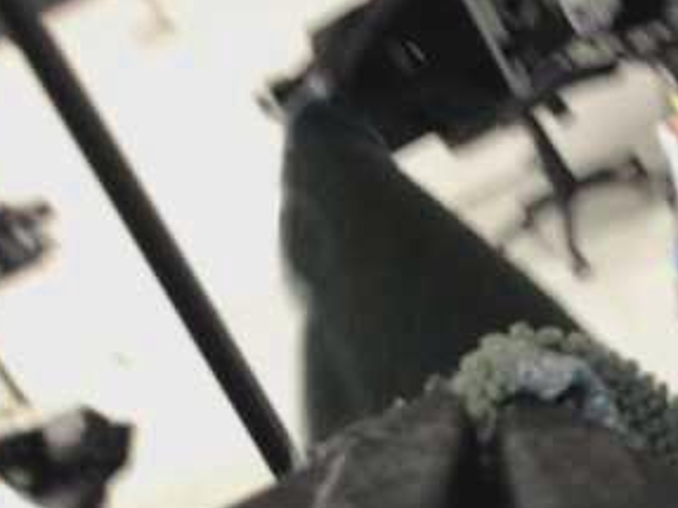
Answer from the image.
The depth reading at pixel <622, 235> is 3.70 meters.
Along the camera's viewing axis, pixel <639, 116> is 3.90 meters out.
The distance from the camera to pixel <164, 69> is 3.99 meters.
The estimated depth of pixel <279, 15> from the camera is 3.93 meters.
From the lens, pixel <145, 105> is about 4.01 meters away.
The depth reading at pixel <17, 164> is 3.96 meters.
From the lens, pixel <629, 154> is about 3.92 meters away.
